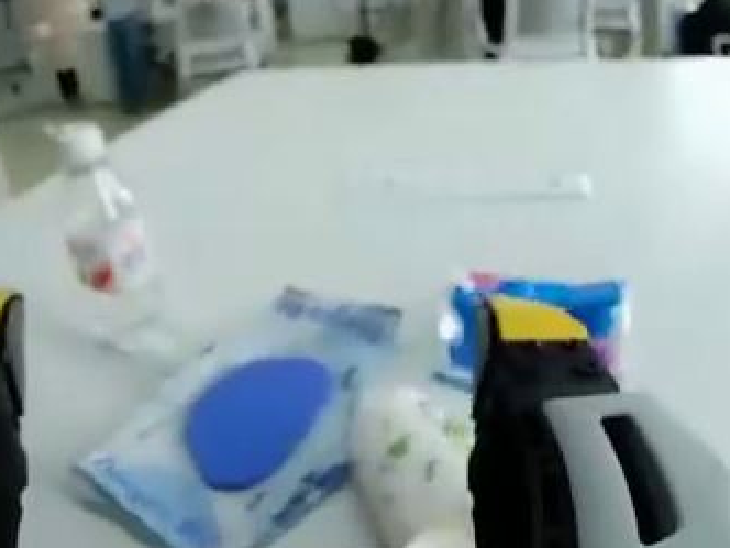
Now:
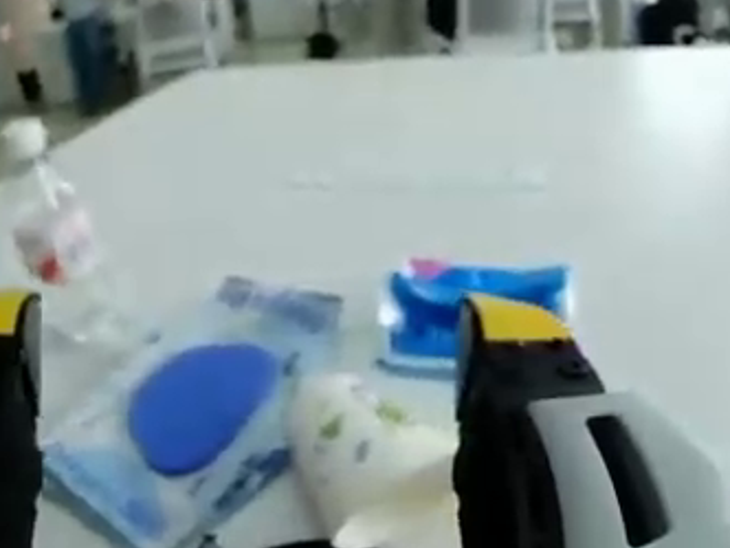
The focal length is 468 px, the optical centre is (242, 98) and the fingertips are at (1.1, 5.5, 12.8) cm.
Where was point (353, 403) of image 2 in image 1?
[420, 420]
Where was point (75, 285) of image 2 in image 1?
[127, 293]
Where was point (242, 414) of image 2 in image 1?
[301, 429]
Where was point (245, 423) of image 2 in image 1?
[304, 438]
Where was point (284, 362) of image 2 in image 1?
[342, 375]
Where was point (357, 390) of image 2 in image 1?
[423, 406]
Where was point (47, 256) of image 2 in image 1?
[101, 265]
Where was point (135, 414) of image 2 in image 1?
[191, 428]
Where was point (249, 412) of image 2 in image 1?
[308, 427]
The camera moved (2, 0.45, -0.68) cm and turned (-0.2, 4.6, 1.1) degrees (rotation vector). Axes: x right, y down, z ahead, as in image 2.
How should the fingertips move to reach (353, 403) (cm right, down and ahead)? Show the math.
Same point in image 1: (420, 420)
Lens distortion: too large to triangulate
Depth by eye ≈ 18.0 cm
Right of the camera ≈ 5.2 cm
Down from the camera ≈ 14.2 cm
From the fingertips = (right, down, depth) - fingertips = (5.2, 14.2, 18.0) - (1.1, 5.5, 12.8) = (4.1, 8.7, 5.2) cm
Would the fingertips close on that exact spot? no
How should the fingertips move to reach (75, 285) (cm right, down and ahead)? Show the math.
Same point in image 1: (127, 293)
Lens distortion: too large to triangulate
Depth by eye ≈ 30.0 cm
Right of the camera ≈ -11.9 cm
Down from the camera ≈ 13.4 cm
From the fingertips = (right, down, depth) - fingertips = (-11.9, 13.4, 30.0) - (1.1, 5.5, 12.8) = (-13.0, 7.9, 17.2) cm
Would the fingertips close on that exact spot? no
